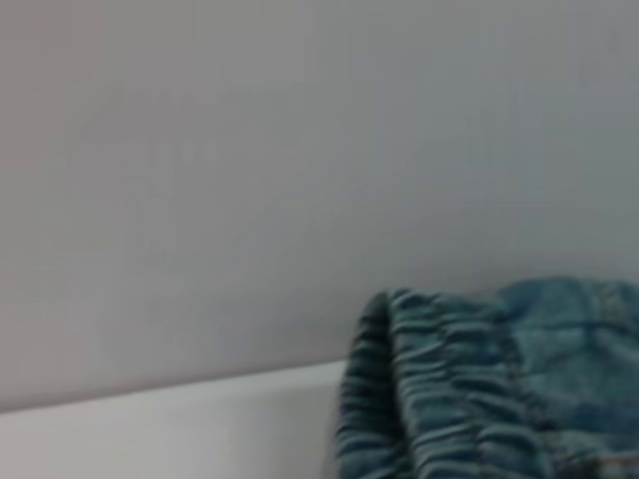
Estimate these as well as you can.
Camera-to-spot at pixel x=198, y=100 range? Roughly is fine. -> 9 inches
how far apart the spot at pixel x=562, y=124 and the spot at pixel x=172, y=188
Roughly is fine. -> 5 inches
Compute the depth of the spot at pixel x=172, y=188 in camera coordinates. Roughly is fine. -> 10 inches
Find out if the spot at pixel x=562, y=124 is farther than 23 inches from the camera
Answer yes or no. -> No
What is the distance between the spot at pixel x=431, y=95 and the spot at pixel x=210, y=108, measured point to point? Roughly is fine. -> 3 inches
